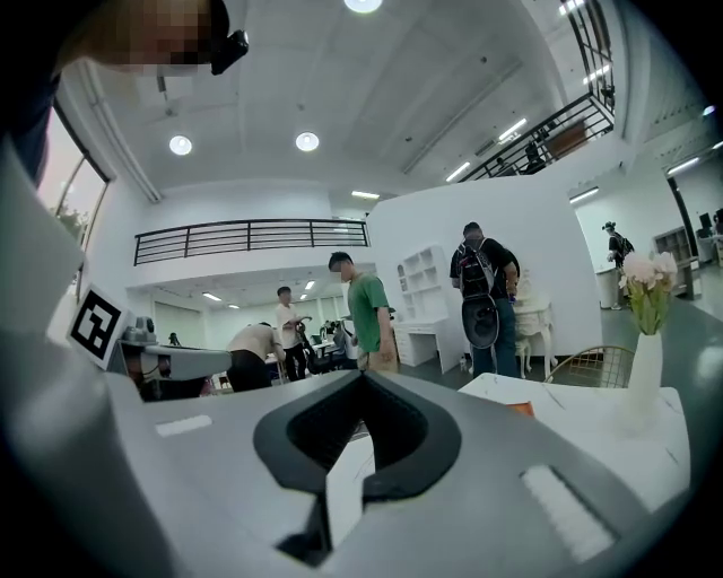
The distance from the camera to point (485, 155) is 4.4 m.
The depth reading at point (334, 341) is 3.2 m.
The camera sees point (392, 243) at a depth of 3.6 m.
